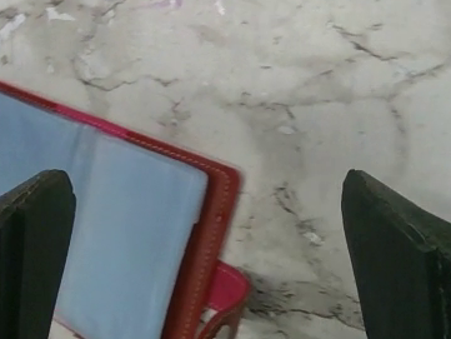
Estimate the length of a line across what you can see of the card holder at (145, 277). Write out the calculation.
Physical size ~ 10.0 cm
Opposite edges: (61, 322), (132, 131)
Apparent size = sqrt((132 - 61)**2 + (322 - 131)**2) = 204 px
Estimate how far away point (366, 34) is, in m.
0.213
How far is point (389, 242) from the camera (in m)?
0.107
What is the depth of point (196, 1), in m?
0.241
